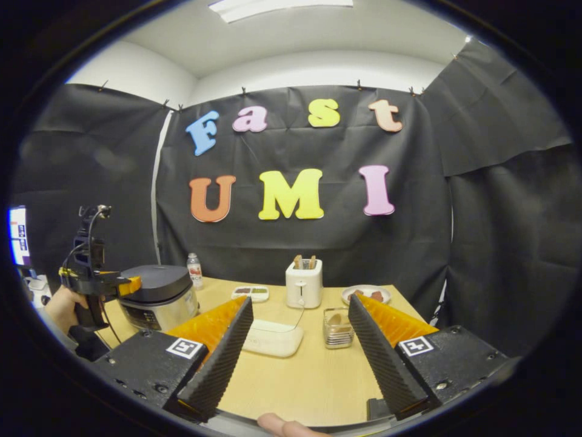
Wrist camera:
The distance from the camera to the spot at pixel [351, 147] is 102.1 cm.
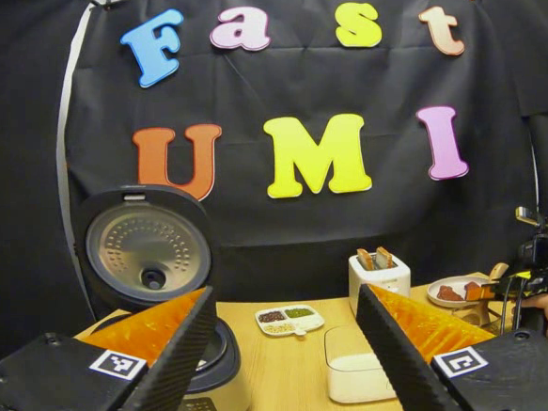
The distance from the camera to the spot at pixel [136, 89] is 89.0 cm.
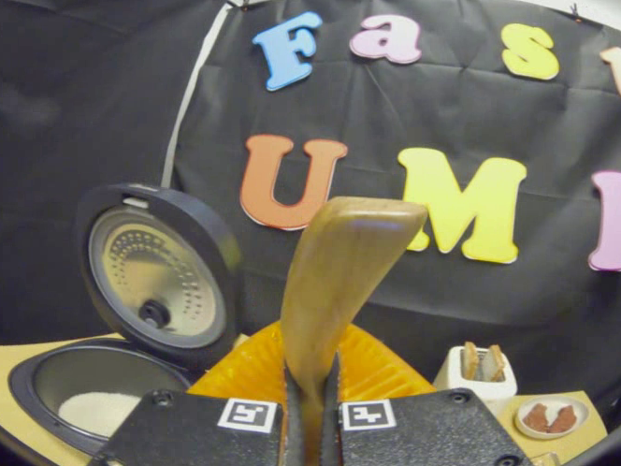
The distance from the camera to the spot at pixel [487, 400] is 33.0 cm.
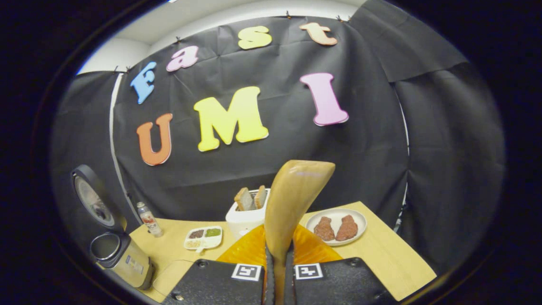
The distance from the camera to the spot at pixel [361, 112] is 64.4 cm.
